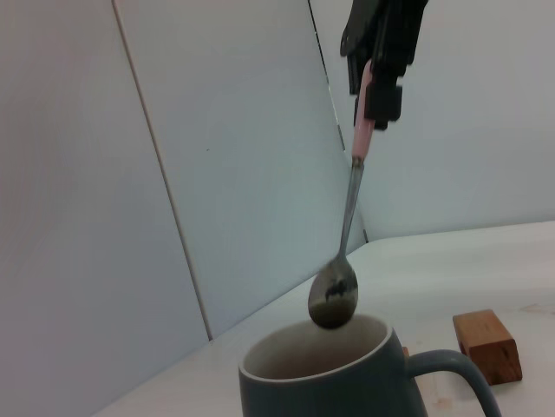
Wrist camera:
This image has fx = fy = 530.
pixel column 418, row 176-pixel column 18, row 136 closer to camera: Pixel column 18, row 136
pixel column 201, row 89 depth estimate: 614 mm
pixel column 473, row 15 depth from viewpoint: 672 mm
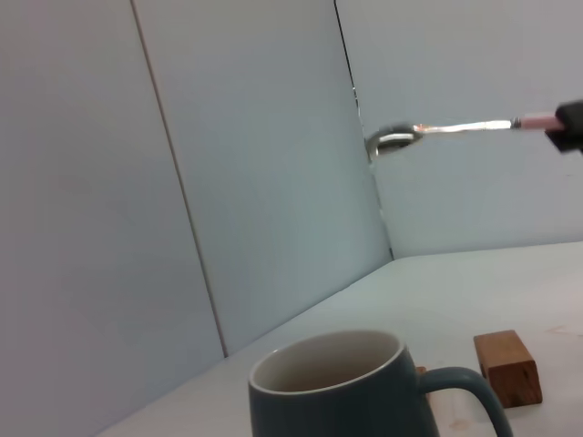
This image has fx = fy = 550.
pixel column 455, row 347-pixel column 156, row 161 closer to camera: Pixel column 455, row 347
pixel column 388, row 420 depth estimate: 221 mm
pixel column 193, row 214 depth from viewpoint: 577 mm
